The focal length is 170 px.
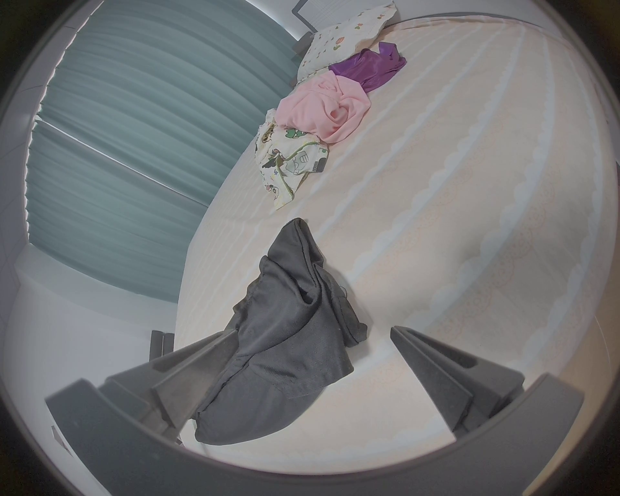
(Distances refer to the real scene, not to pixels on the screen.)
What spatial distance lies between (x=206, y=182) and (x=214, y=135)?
1.413ft

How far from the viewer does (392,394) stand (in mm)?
98

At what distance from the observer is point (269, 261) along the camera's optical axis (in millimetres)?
245

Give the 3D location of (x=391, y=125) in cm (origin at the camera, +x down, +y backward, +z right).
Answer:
(-18.1, -19.6, 12.1)

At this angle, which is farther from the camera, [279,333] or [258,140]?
[258,140]

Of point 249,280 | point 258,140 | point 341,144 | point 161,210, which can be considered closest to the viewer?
point 341,144

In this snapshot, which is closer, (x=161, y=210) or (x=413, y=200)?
(x=413, y=200)

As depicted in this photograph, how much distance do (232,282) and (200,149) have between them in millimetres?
1426

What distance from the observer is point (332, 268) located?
0.188 metres

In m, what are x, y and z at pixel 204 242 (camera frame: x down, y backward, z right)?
(-0.032, -0.765, -0.533)

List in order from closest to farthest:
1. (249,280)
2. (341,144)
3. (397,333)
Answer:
(397,333), (341,144), (249,280)

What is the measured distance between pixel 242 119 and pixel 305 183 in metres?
1.403

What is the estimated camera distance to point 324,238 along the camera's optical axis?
212 mm

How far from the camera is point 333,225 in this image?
20.9 centimetres

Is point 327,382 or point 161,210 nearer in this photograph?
point 327,382

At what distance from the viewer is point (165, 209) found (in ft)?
4.213

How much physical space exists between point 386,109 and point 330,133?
0.106 m

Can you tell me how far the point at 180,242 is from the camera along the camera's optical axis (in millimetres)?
1547

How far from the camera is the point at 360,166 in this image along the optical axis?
21.3 centimetres

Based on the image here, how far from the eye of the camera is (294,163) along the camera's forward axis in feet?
0.934

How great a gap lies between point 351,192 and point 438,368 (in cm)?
20.1

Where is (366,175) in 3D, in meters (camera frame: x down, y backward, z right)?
(-0.094, -0.199, 0.074)

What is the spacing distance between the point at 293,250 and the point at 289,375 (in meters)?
0.145
